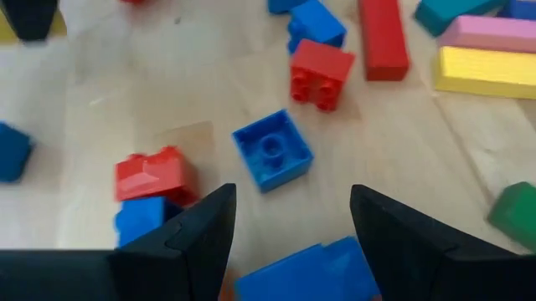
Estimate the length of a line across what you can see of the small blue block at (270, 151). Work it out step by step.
Real size: about 3.1 cm
Edges: (246, 164), (301, 137)
Size in pixels = sqrt((301 - 246)^2 + (164 - 137)^2) = 61 px
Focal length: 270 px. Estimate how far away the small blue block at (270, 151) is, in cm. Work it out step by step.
Depth = focal length * real size / size in pixels = 270 * 3.1 / 61 = 13.7 cm
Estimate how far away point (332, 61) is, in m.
0.146
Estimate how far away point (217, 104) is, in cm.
17.6
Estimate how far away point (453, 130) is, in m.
0.161
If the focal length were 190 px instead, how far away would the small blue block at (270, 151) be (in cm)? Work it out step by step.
Depth = focal length * real size / size in pixels = 190 * 3.1 / 61 = 9.7 cm
